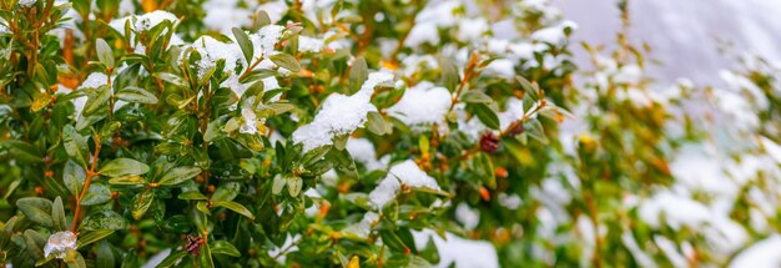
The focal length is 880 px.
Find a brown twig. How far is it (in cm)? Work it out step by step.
Position in the image: (86, 181)
Edge pixels: (71, 231), (99, 135)
Apparent size = √((99 - 71)² + (231 - 135)²) = 100 px
True size ≈ 4.2 cm
Distance from the camera = focal length · true size / apparent size = 880 · 4.2 / 100 = 37.0 cm
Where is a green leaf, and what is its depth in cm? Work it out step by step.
Position in the image: (124, 167)
Edge pixels: (100, 168), (149, 167)
Apparent size = √((149 - 100)² + (168 - 167)²) = 49 px
True size ≈ 2.0 cm
Distance from the camera = focal length · true size / apparent size = 880 · 2.0 / 49 = 35.9 cm
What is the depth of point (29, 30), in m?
0.377
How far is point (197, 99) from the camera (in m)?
0.366
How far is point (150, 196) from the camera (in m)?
0.366
